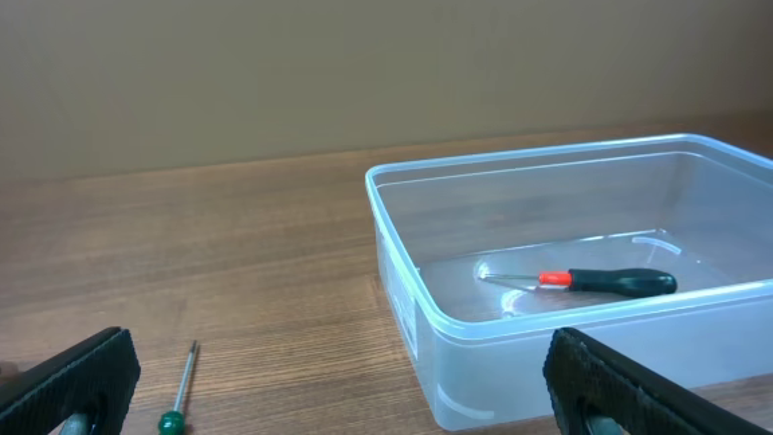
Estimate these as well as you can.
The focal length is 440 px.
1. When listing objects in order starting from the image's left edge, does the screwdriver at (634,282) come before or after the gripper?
after
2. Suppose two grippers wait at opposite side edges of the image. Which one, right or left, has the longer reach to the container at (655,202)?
left
